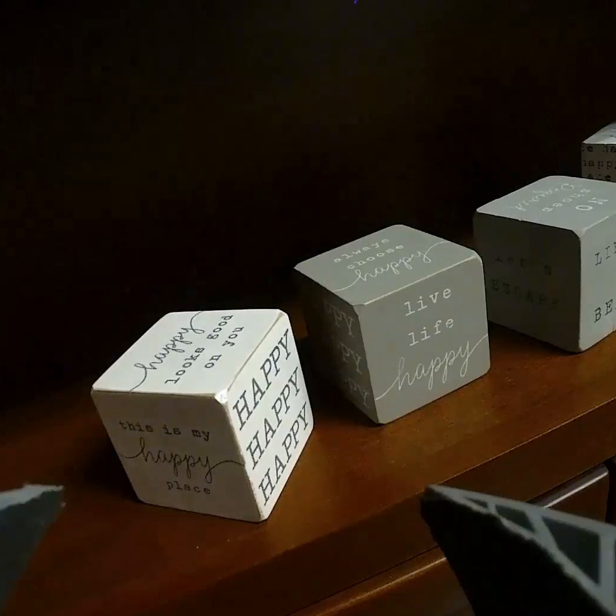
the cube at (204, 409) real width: 4 inches
